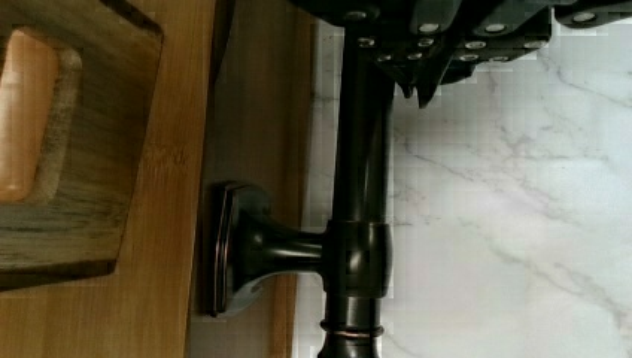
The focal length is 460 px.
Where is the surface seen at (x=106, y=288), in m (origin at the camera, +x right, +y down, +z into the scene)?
(-0.067, 0.035, 0.143)

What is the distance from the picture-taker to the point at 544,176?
0.234 meters

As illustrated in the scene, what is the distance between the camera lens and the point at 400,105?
252mm

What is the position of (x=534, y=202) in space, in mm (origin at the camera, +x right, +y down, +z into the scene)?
(107, 14, 234)

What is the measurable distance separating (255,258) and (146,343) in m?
0.044

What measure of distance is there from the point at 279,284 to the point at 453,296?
9.0cm

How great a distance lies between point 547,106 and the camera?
0.236 metres

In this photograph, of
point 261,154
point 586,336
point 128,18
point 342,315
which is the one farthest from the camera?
point 586,336

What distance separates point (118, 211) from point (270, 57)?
92mm

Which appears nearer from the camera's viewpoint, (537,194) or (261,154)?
(261,154)

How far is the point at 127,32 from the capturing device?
0.128 m

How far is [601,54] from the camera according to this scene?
233 millimetres

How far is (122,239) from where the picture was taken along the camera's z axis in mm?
142

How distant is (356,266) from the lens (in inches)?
6.35

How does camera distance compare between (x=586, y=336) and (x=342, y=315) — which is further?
(x=586, y=336)

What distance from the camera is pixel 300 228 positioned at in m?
0.255

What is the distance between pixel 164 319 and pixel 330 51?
0.172 meters

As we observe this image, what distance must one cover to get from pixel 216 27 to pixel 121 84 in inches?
1.39

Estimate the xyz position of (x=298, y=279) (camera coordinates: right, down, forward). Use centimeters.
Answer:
(-1.3, 5.8, 25.4)

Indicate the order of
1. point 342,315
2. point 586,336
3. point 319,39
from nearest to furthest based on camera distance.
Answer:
point 342,315
point 586,336
point 319,39

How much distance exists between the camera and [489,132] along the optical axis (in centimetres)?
24.1

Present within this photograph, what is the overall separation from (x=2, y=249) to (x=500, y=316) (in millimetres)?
214

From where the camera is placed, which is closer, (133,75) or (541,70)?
(133,75)
